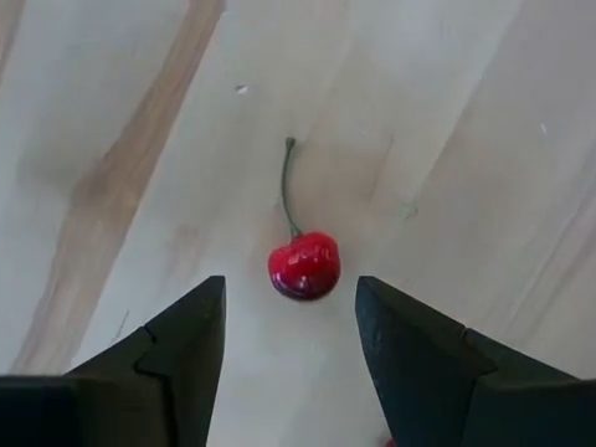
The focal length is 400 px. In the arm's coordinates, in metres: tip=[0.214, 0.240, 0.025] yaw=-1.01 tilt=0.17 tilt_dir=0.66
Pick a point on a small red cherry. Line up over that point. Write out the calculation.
Small red cherry: pixel (304, 263)
Spot straight below the gripper: (294, 270)
Gap right in the picture: about 0.004 m
Gap up in the picture: about 0.002 m
Picture right, in the arm's axes = (cos(yaw), sin(yaw)) = (cos(-1.01), sin(-1.01)) = (0.532, -0.847)
Picture up, in the arm's axes = (-sin(yaw), cos(yaw)) = (0.847, 0.532)
Move = gap right * picture right + gap up * picture up = 0.004 * (0.532, -0.847) + 0.002 * (0.847, 0.532) = (0.004, -0.002) m
Goal = tip + move = (0.214, 0.240) + (0.004, -0.002) = (0.218, 0.238) m
Distance to move = sqrt(0.004^2 + (-0.002)^2) = 0.004 m
Lined up already (within 0.02 m)? 0.004 < 0.02, so yes
